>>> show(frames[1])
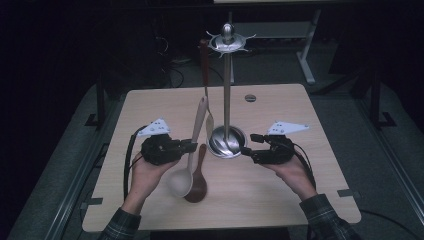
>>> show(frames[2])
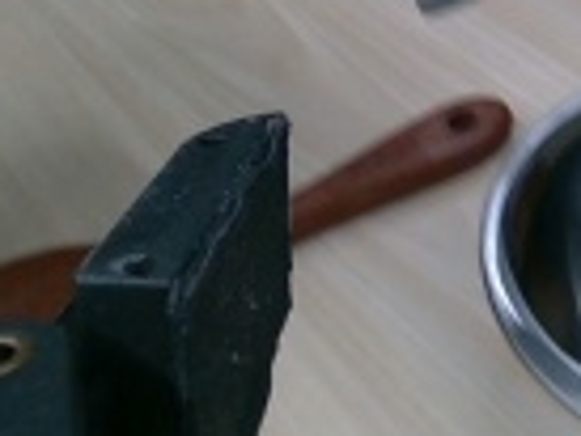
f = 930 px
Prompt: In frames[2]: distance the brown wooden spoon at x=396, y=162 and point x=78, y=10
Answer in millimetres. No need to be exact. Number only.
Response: 188

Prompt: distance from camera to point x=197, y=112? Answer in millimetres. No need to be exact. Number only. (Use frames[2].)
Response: 346

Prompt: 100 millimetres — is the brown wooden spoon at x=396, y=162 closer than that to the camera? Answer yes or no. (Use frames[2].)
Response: no

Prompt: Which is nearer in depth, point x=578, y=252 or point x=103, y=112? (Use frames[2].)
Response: point x=578, y=252

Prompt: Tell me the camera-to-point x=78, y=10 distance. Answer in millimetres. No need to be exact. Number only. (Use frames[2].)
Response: 409

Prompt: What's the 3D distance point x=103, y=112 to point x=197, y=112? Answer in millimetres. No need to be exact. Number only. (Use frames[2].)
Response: 38

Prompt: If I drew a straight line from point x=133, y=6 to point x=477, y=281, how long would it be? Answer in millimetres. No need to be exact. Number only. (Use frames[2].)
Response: 212

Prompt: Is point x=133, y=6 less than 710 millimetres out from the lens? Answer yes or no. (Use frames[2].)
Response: yes

